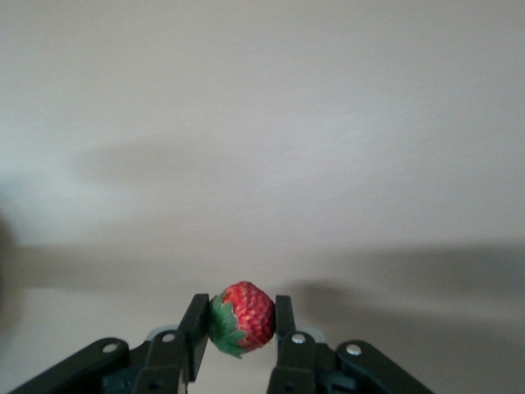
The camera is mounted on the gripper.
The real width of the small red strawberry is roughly 32 millimeters.
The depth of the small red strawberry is 139 millimeters.
